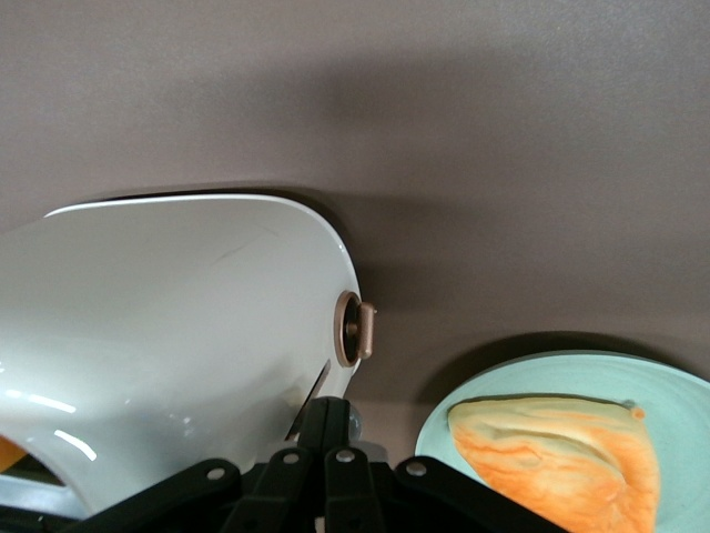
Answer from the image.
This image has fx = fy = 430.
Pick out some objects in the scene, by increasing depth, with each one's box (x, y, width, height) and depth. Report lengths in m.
1. bread slice: [448, 396, 212, 137], 0.229 m
2. light green plate: [416, 352, 294, 181], 0.240 m

